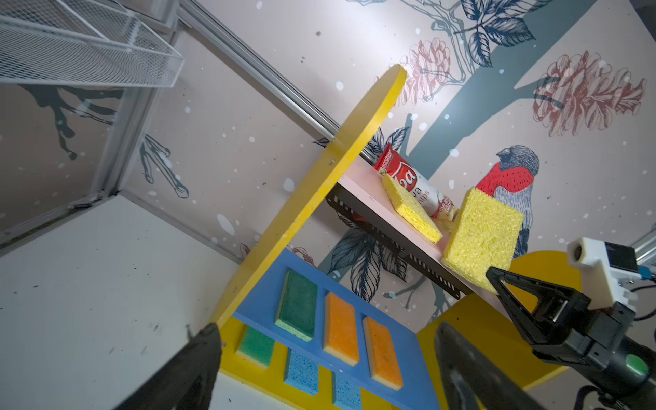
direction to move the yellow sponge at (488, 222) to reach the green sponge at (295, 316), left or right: left
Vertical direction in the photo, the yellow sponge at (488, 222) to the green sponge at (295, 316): down.
